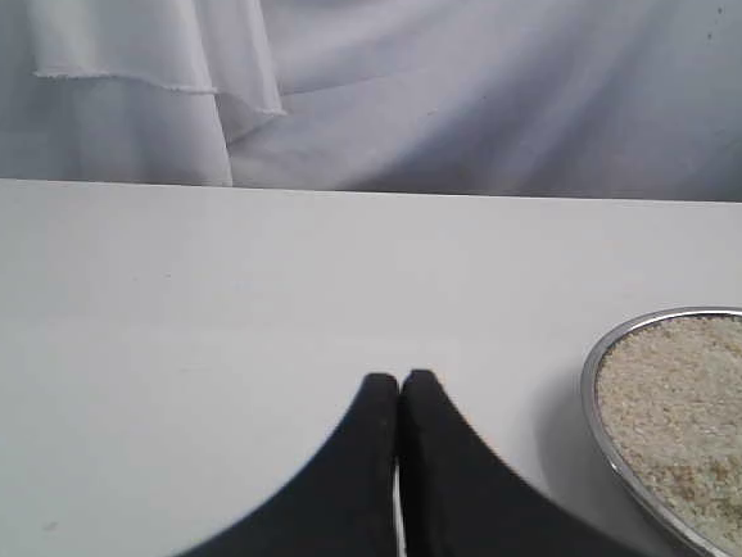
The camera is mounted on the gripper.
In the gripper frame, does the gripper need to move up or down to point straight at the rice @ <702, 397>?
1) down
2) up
1
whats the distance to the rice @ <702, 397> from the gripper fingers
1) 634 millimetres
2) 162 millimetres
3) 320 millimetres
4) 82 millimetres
3
